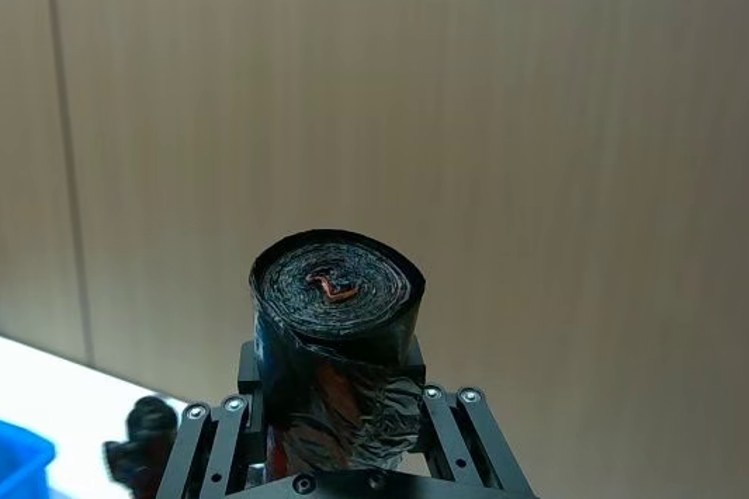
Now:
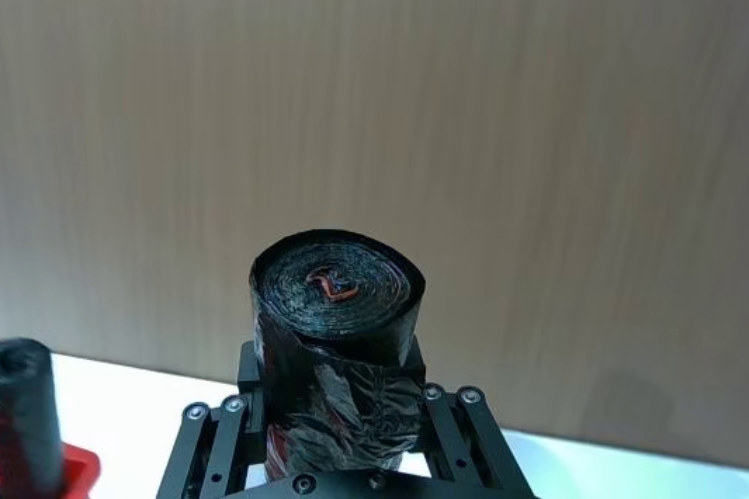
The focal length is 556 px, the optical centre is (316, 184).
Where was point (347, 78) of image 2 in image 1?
[609, 193]
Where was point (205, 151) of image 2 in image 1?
[450, 257]
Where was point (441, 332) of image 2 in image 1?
[717, 480]
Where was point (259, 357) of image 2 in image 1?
on the gripper
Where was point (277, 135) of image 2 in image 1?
[527, 246]
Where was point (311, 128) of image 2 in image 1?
[564, 241]
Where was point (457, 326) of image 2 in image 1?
[739, 477]
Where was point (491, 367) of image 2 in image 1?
out of view
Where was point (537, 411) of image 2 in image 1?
out of view
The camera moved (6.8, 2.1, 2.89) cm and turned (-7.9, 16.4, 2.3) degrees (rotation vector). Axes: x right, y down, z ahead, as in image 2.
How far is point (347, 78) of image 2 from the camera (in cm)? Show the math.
In image 1: (609, 193)
Lens distortion: small
With the camera's turn undone = (609, 193) rotated by (7.9, -16.4, -2.3) degrees = (428, 111)
Shift in x = 428 - 347 = 81 px
Pixels from centre = 428 - 316 = 112 px
Depth = (focal length * move right - pixels from centre * move ahead) / shift = (556 * 6.8 - 112 * 2.89) / 81 = (3780.8 - 323.68) / 81 = 3457.12 / 81 = 42.7 cm
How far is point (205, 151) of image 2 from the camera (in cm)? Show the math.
In image 1: (450, 257)
Lens distortion: small
With the camera's turn undone = (450, 257) rotated by (7.9, -16.4, -2.3) degrees = (289, 176)
Shift in x = 289 - 205 = 84 px
Pixels from centre = 289 - 316 = -27 px
Depth = (focal length * move right - pixels from centre * move ahead) / shift = (556 * 6.8 - (-27) * 2.89) / 84 = (3780.8 - (-78.03)) / 84 = 3858.83 / 84 = 45.9 cm
